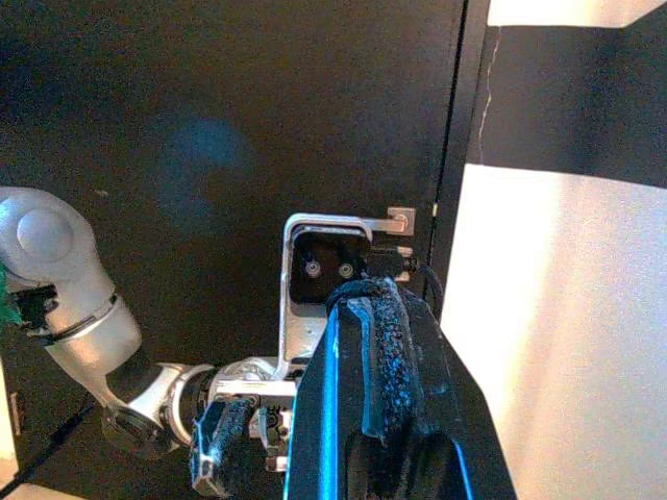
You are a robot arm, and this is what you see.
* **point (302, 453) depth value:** 63 mm
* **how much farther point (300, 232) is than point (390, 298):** 100 mm
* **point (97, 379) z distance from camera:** 305 mm
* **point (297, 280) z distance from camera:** 196 mm
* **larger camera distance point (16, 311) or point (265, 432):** point (16, 311)
